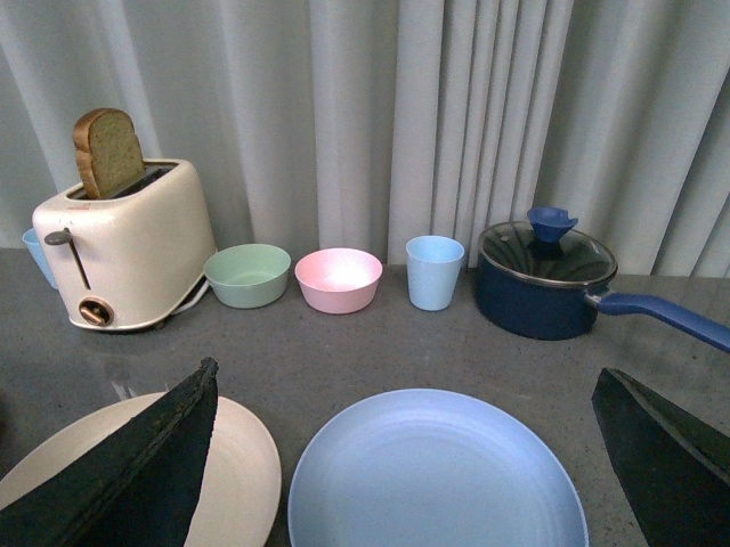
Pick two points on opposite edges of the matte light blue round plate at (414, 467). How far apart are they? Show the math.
Real span ≈ 21.4 cm
Edge pixels: (297, 467), (562, 467)
Span in pixels = 562 − 297 = 265 px
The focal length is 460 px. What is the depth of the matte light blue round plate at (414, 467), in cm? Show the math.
Distance = focal length × real span / span in pixels = 460 × 21.4 / 265 = 37.1 cm
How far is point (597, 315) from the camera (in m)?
0.542
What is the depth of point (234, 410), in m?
0.407
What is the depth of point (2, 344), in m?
0.528
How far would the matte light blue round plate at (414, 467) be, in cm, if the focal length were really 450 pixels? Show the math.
Distance = focal length × real span / span in pixels = 450 × 21.4 / 265 = 36.3 cm
